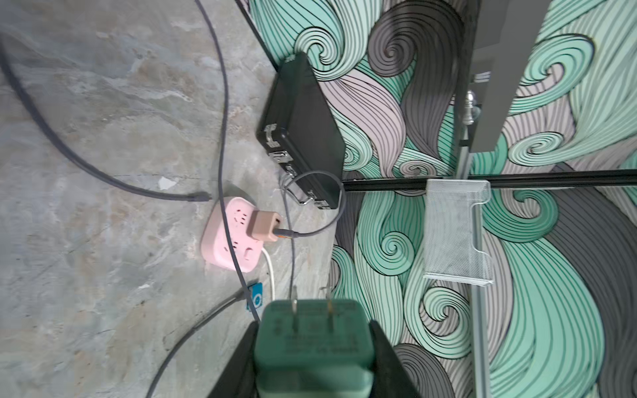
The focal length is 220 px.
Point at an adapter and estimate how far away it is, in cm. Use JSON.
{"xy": [314, 344], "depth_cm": 7.2}
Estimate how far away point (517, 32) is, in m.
0.238
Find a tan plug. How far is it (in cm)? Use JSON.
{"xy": [264, 225], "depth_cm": 33.8}
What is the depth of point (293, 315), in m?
0.080
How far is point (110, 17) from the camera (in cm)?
22.4
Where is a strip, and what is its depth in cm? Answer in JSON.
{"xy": [216, 243], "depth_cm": 30.1}
